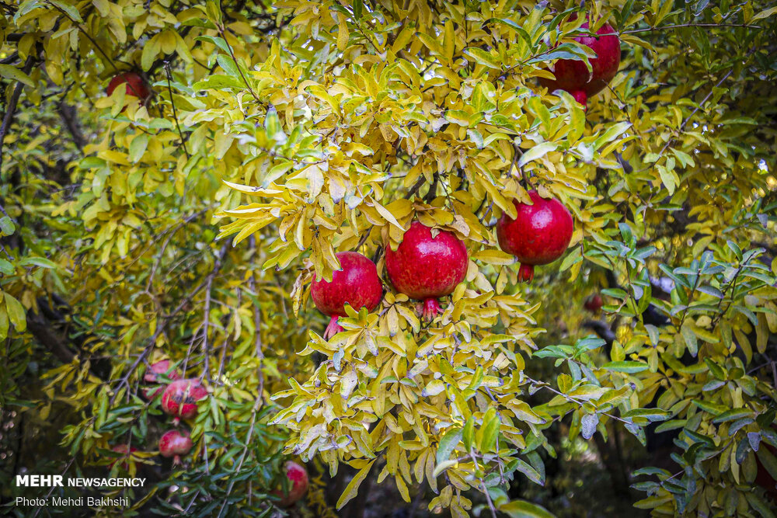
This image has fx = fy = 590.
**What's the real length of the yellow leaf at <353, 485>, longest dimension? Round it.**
7 centimeters

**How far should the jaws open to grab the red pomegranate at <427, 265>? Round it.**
9 centimeters

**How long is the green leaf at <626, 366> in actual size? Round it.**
6 centimeters

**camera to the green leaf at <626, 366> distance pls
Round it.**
68 centimeters

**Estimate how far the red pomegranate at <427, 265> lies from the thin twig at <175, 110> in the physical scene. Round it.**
44 centimeters

